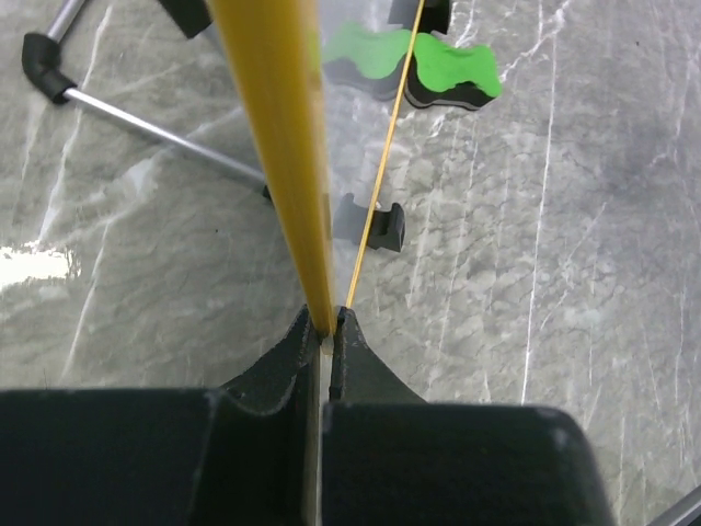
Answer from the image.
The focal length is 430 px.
Q: Find the depth of point x=673, y=504.
A: 36.5 centimetres
B: 10.8 centimetres
C: 67.0 centimetres
D: 19.8 centimetres
A: A
Q: Of point x=90, y=87 and point x=56, y=476, which one is farther from the camera?
A: point x=90, y=87
B: point x=56, y=476
A: A
Q: Is it the case that point x=564, y=246 is closer to the camera than point x=404, y=308?
A: No
B: Yes
A: A
Q: Checking: how far is point x=231, y=90 from my camera right now?
A: 20.5 centimetres
B: 43.6 centimetres
A: A
Q: From where this photo was taken, how far away is point x=296, y=488?
A: 20.1 centimetres
B: 6.7 centimetres
C: 11.6 centimetres
A: B
